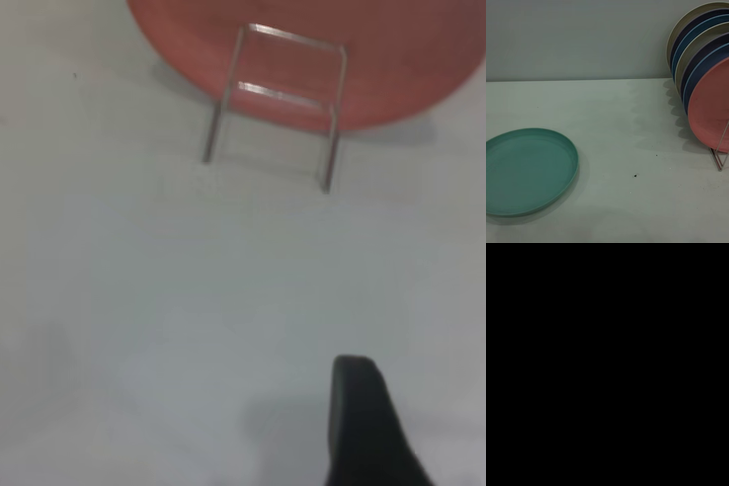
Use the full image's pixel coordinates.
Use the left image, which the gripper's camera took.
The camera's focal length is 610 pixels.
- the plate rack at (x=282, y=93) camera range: 42.4 centimetres
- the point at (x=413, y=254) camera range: 41.5 centimetres
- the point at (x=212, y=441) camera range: 37.7 centimetres
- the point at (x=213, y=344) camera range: 39.3 centimetres
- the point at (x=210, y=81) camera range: 41.7 centimetres
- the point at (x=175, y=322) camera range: 39.5 centimetres
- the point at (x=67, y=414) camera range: 37.7 centimetres
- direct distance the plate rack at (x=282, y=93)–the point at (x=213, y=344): 17.6 centimetres
